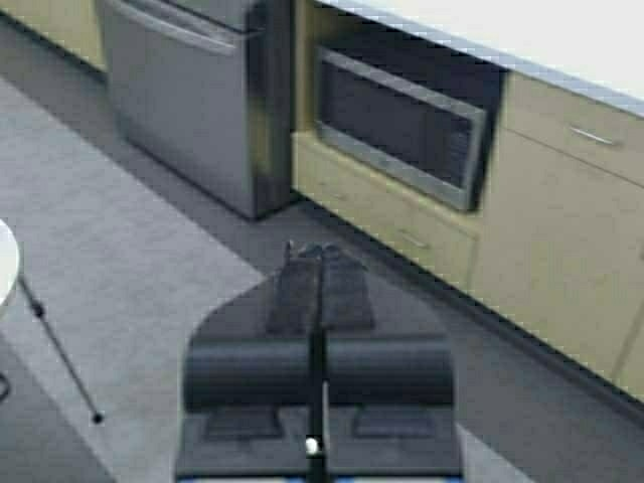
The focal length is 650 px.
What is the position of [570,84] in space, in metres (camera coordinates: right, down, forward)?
(0.481, -0.311, 1.406)

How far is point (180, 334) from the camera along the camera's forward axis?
1.757m

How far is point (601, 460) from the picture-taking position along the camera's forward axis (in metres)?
1.530

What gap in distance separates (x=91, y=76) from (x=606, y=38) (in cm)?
242.8

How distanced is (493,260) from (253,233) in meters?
0.801

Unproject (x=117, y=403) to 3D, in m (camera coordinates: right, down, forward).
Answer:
(-0.568, 0.434, 1.573)

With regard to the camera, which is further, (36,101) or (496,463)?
(36,101)

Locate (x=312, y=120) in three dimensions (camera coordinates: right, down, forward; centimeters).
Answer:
(-12.1, -34.3, 209.4)

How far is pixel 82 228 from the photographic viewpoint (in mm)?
2102

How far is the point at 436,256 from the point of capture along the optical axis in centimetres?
190.0

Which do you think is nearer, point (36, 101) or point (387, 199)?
point (387, 199)

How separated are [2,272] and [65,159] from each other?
81.93 inches

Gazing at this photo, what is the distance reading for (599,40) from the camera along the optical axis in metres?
1.404

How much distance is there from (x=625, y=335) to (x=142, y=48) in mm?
1744

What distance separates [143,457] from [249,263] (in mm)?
702

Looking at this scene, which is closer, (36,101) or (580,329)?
(580,329)

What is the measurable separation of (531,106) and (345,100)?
617 mm

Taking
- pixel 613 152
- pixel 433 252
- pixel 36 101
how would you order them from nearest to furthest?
pixel 613 152 → pixel 433 252 → pixel 36 101

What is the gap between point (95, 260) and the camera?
6.504 ft

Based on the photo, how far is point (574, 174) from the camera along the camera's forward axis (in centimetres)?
149.2

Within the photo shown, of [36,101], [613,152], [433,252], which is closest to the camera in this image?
[613,152]

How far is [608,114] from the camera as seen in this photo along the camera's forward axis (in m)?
1.381

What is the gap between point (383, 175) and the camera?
6.387ft
